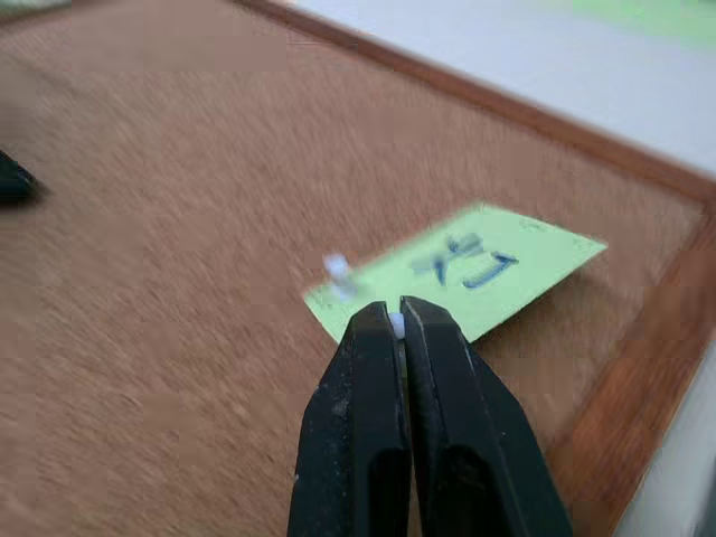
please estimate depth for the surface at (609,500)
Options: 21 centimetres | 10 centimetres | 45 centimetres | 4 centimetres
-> 10 centimetres
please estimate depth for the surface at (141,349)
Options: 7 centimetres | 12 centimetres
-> 12 centimetres
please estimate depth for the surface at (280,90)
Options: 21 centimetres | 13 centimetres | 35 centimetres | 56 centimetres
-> 21 centimetres
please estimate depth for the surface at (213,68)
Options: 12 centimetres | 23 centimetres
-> 23 centimetres
